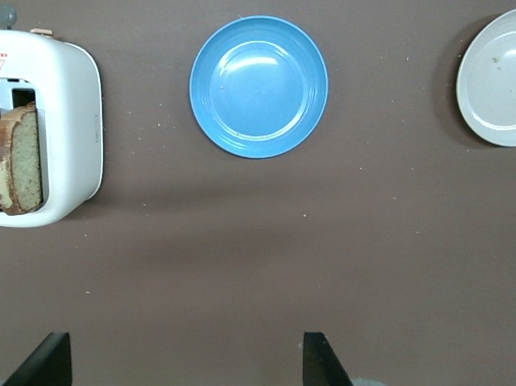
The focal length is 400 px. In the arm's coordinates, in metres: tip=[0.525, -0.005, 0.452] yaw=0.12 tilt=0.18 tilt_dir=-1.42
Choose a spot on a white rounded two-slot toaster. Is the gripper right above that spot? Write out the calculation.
White rounded two-slot toaster: pixel (9, 67)
Spot straight below the gripper: (205, 154)
Offset right in the image ≈ -0.203 m
Offset up in the image ≈ 0.125 m
Image right, in the arm's axes = (cos(yaw), sin(yaw)) = (cos(0.12), sin(0.12)) = (0.993, 0.120)
Image up, in the arm's axes = (-sin(yaw), cos(yaw)) = (-0.120, 0.993)
Move = offset right · image right + offset up · image up = -0.203 · (0.993, 0.120) + 0.125 · (-0.120, 0.993) = (-0.217, 0.100) m
Target = tip + move = (0.525, -0.005) + (-0.217, 0.100) = (0.308, 0.095) m
Length of the move = √((-0.217)² + 0.100²) = 0.239 m
Lined up (within 0.02 m)? 0.239 ≥ 0.02, so no
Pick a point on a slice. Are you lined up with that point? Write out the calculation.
Slice: pixel (16, 152)
Spot straight below the gripper: (205, 154)
Offset right in the image ≈ -0.181 m
Offset up in the image ≈ 0.043 m
Image right, in the arm's axes = (cos(yaw), sin(yaw)) = (cos(0.12), sin(0.12)) = (0.993, 0.120)
Image up, in the arm's axes = (-sin(yaw), cos(yaw)) = (-0.120, 0.993)
Move = offset right · image right + offset up · image up = -0.181 · (0.993, 0.120) + 0.043 · (-0.120, 0.993) = (-0.185, 0.021) m
Target = tip + move = (0.525, -0.005) + (-0.185, 0.021) = (0.340, 0.016) m
Length of the move = √((-0.185)² + 0.021²) = 0.186 m
Lined up (within 0.02 m)? 0.186 ≥ 0.02, so no
